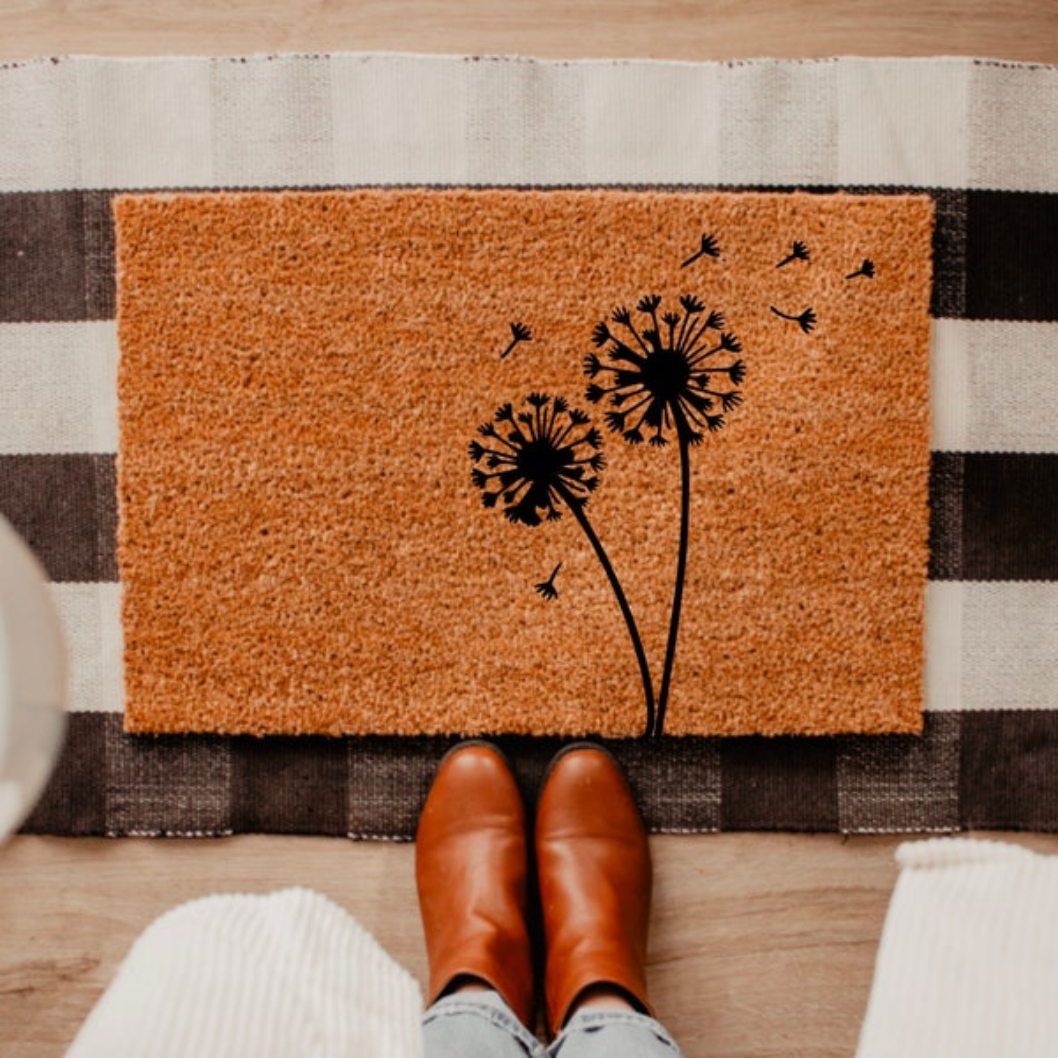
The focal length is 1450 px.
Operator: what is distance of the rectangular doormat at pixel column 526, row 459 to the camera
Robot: 131.5 centimeters
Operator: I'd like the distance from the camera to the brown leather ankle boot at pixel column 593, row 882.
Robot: 129.9 centimeters
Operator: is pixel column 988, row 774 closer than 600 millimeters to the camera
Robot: No
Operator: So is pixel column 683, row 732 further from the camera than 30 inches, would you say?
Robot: Yes
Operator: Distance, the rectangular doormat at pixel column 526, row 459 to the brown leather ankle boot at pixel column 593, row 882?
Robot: 38.5 centimeters
